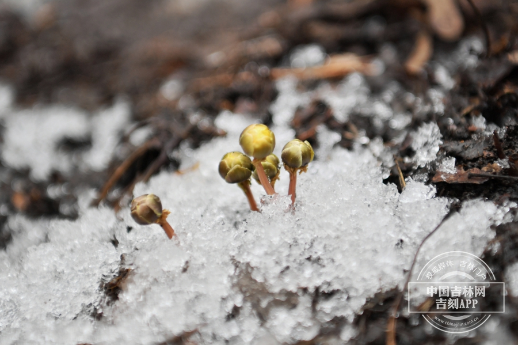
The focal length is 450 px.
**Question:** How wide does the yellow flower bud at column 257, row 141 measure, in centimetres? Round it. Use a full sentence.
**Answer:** The yellow flower bud at column 257, row 141 is approximately 1 centimetre in width.

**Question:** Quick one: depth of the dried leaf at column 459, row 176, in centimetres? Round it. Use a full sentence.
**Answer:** From the lens, the dried leaf at column 459, row 176 is about 16 centimetres away.

